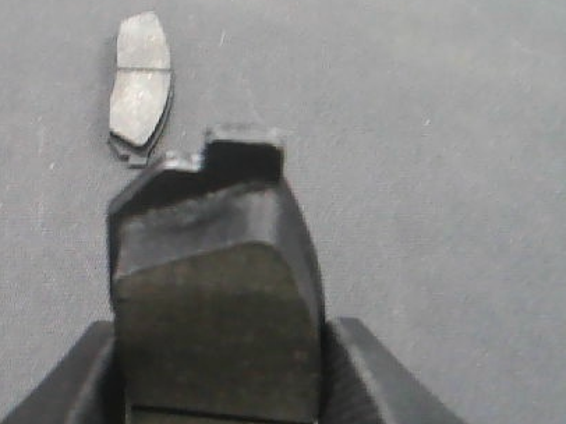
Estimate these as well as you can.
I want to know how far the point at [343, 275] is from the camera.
roughly 37.8 cm
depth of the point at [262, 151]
roughly 10.3 cm
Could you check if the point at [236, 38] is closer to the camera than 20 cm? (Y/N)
N
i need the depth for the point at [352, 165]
roughly 41.4 cm
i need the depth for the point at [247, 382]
roughly 11.4 cm
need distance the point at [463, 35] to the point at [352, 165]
roughly 14.2 cm
